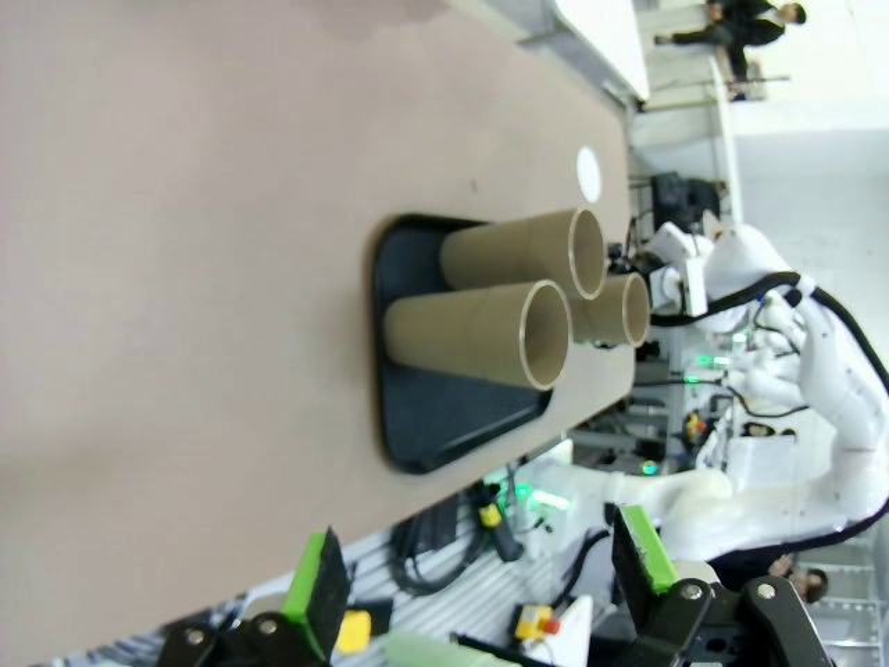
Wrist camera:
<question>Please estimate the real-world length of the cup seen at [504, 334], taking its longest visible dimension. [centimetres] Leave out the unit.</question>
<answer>16.6</answer>
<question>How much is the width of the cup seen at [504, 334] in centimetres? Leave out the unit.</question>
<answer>7.1</answer>
